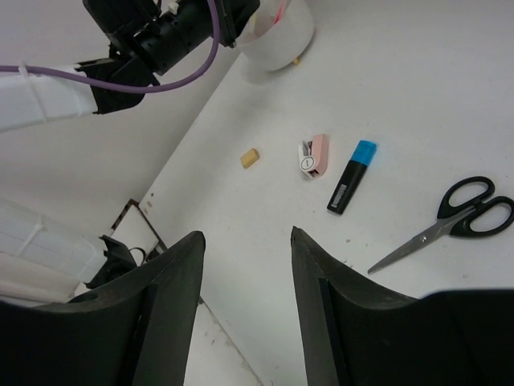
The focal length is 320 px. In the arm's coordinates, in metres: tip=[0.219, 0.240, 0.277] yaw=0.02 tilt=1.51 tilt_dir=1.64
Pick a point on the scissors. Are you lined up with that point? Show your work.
Scissors: at (454, 221)
Spot straight below the gripper: (408, 330)
Gap right in the picture ≈ 0.075 m
Gap up in the picture ≈ 0.094 m
Picture right, in the arm's axes = (cos(yaw), sin(yaw)) = (cos(0.02), sin(0.02)) = (1.000, 0.020)
Picture up, in the arm's axes = (-sin(yaw), cos(yaw)) = (-0.020, 1.000)
Move = gap right × picture right + gap up × picture up = 0.075 × (1.000, 0.020) + 0.094 × (-0.020, 1.000) = (0.073, 0.096) m
New position = tip + move = (0.219, 0.240) + (0.073, 0.096) = (0.292, 0.336) m
Distance to move = √(0.073² + 0.096²) = 0.121 m
Lined up (within 0.02 m)? 0.121 ≥ 0.02, so no
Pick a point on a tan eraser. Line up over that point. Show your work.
Tan eraser: at (250, 157)
Spot straight below the gripper: (408, 330)
Gap right in the picture ≈ -0.182 m
Gap up in the picture ≈ 0.313 m
Picture right, in the arm's axes = (cos(yaw), sin(yaw)) = (cos(0.02), sin(0.02)) = (1.000, 0.020)
Picture up, in the arm's axes = (-sin(yaw), cos(yaw)) = (-0.020, 1.000)
Move = gap right × picture right + gap up × picture up = -0.182 × (1.000, 0.020) + 0.313 × (-0.020, 1.000) = (-0.188, 0.309) m
New position = tip + move = (0.219, 0.240) + (-0.188, 0.309) = (0.031, 0.549) m
Distance to move = √((-0.188)² + 0.309²) = 0.362 m
Lined up to begin with (within 0.02 m)? 0.362 ≥ 0.02, so no
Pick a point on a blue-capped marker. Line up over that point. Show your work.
Blue-capped marker: at (356, 169)
Spot straight below the gripper: (408, 330)
Gap right in the picture ≈ -0.007 m
Gap up in the picture ≈ 0.195 m
Picture right, in the arm's axes = (cos(yaw), sin(yaw)) = (cos(0.02), sin(0.02)) = (1.000, 0.020)
Picture up, in the arm's axes = (-sin(yaw), cos(yaw)) = (-0.020, 1.000)
Move = gap right × picture right + gap up × picture up = -0.007 × (1.000, 0.020) + 0.195 × (-0.020, 1.000) = (-0.011, 0.195) m
New position = tip + move = (0.219, 0.240) + (-0.011, 0.195) = (0.208, 0.435) m
Distance to move = √((-0.011)² + 0.195²) = 0.195 m
Lined up to begin with (within 0.02 m)? 0.195 ≥ 0.02, so no
